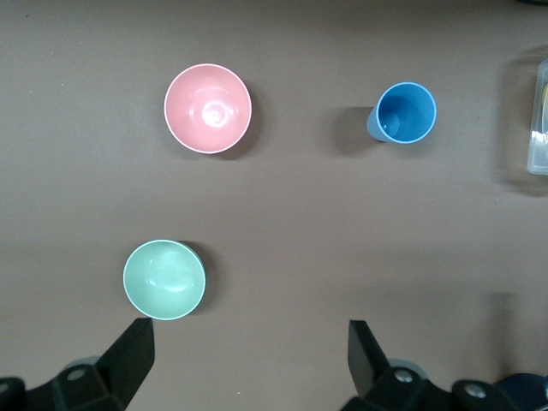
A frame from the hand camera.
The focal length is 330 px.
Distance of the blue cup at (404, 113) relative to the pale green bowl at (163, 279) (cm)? 49.1cm
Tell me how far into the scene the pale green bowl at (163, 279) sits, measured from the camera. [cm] 58.0cm
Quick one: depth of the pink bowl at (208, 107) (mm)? 550mm
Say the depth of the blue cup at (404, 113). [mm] 528mm
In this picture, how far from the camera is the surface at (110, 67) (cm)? 55.7cm
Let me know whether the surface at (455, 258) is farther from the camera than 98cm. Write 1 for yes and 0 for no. 0
